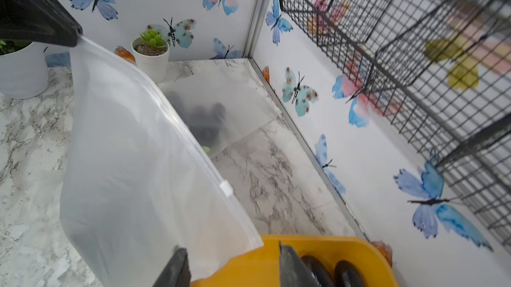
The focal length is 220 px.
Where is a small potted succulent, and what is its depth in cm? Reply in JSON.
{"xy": [150, 47], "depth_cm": 55.8}
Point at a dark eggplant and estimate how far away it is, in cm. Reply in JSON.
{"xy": [349, 283], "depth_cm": 36.1}
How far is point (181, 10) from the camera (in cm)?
65.2
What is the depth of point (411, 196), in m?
0.386
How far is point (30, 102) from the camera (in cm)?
49.7
